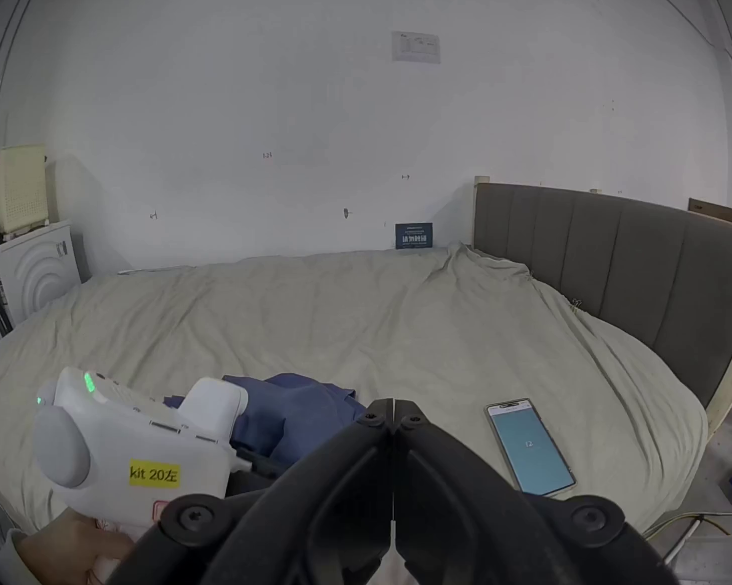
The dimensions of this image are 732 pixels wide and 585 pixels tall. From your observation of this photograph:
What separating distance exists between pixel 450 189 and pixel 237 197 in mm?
977

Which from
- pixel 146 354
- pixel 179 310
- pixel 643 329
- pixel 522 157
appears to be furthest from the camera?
pixel 522 157

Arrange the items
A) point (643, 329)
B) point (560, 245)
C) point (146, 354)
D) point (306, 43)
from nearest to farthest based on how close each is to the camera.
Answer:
1. point (643, 329)
2. point (146, 354)
3. point (560, 245)
4. point (306, 43)

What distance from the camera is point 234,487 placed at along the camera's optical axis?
0.517 ft

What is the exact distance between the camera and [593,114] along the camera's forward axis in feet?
3.479

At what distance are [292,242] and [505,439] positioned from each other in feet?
3.783

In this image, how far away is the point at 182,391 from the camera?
421 millimetres

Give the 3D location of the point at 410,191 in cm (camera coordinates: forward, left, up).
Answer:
(121.5, -19.4, 45.5)

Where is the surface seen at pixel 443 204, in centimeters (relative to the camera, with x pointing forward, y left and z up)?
(124.5, -35.5, 40.9)

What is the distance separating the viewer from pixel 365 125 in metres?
1.093

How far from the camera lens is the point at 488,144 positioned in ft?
3.748

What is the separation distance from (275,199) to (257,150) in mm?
236

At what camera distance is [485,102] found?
106.2 cm

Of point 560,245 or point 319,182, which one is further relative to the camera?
point 319,182

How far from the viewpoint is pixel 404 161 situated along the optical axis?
3.819 feet

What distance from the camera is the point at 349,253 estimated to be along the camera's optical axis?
1245 mm

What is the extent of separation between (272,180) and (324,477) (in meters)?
1.278

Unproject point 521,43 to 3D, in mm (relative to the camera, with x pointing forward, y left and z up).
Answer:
(921, -766, 1274)

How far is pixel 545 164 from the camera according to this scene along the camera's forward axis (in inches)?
46.59

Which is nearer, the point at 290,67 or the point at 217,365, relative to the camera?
the point at 217,365

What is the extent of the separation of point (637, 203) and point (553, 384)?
0.392m

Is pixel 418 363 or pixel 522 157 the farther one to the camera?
pixel 522 157

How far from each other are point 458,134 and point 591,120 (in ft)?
2.971
